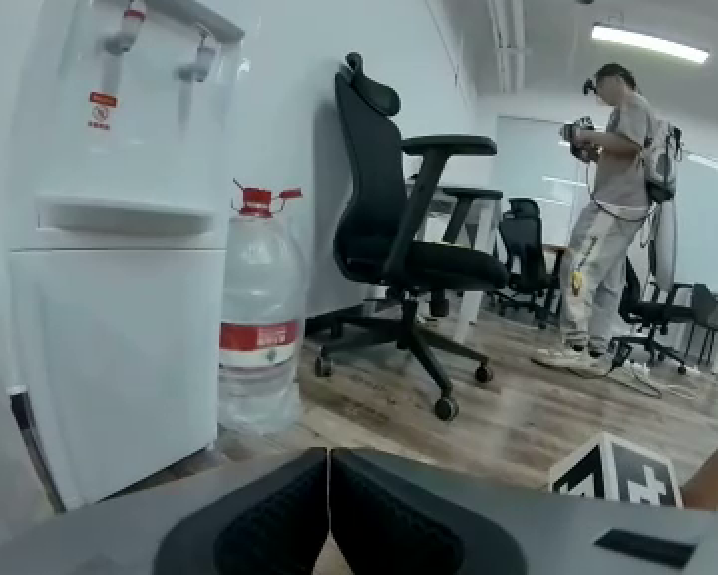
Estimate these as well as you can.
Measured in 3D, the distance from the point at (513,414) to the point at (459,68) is 3.085 m.
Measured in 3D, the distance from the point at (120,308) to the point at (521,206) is 2.737 m.
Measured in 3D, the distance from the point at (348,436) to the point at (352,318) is 0.618 m.
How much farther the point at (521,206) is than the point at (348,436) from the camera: 1.738 m.
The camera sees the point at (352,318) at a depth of 1.211 m.
